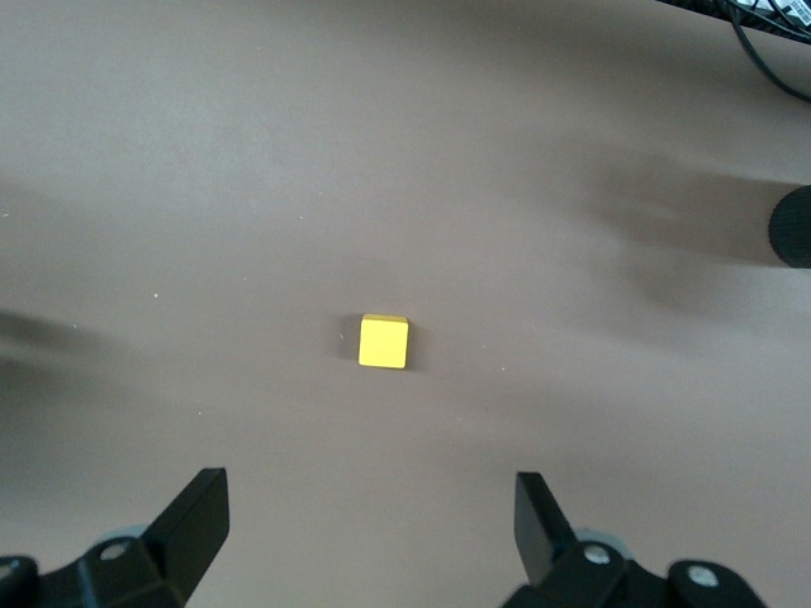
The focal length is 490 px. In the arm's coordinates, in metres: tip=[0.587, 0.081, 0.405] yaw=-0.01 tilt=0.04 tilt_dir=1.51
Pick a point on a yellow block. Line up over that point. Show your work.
Yellow block: at (384, 335)
Going straight down, the gripper lands at: (394, 335)
Gap right in the picture ≈ -0.011 m
Gap up in the picture ≈ 0.001 m
Picture right, in the arm's axes = (cos(yaw), sin(yaw)) = (cos(-0.01), sin(-0.01)) = (1.000, -0.010)
Picture up, in the arm's axes = (-sin(yaw), cos(yaw)) = (0.010, 1.000)
Move = gap right · picture right + gap up · picture up = -0.011 · (1.000, -0.010) + 0.001 · (0.010, 1.000) = (-0.011, 0.001) m
Target = tip + move = (0.587, 0.081) + (-0.011, 0.001) = (0.576, 0.082) m
Distance to move = √((-0.011)² + 0.001²) = 0.011 m
Lined up before moving (within 0.02 m)? 0.011 < 0.02, so yes
